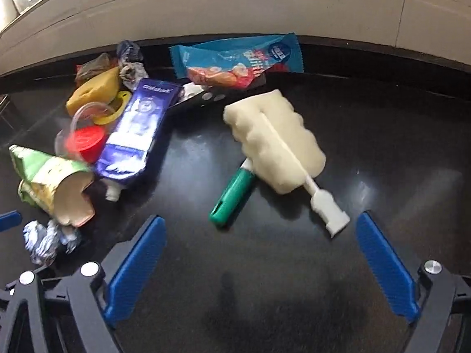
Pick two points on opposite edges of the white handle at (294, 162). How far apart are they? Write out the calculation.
Actual size ≈ 10.2 cm
Endpoints: (261, 113), (341, 229)
Size in pixels = √((341 - 261)² + (229 - 113)²) = 141 px
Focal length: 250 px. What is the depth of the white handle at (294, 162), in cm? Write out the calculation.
Depth = focal length · actual size / size in pixels = 250 · 10.2 / 141 = 18.1 cm
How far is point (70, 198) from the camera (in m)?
0.166
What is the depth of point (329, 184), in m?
0.198
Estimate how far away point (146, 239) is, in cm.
9.5
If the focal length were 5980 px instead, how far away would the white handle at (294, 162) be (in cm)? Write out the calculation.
Depth = focal length · actual size / size in pixels = 5980 · 10.2 / 141 = 432.6 cm
